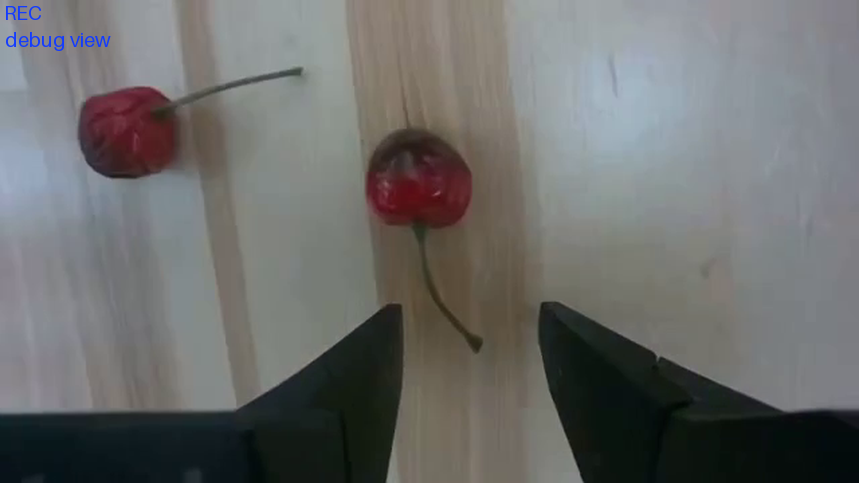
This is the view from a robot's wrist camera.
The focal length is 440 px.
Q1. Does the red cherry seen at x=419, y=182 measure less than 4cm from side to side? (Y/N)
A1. Y

